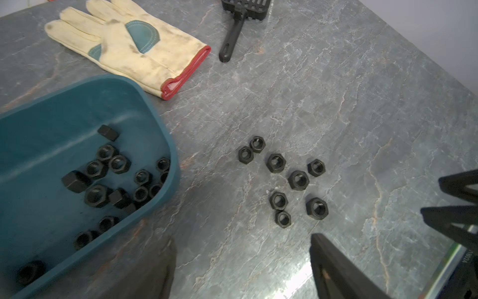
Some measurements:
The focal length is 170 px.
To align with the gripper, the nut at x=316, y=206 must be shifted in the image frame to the left.
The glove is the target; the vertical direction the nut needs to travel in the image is up.
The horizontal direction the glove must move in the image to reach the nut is right.
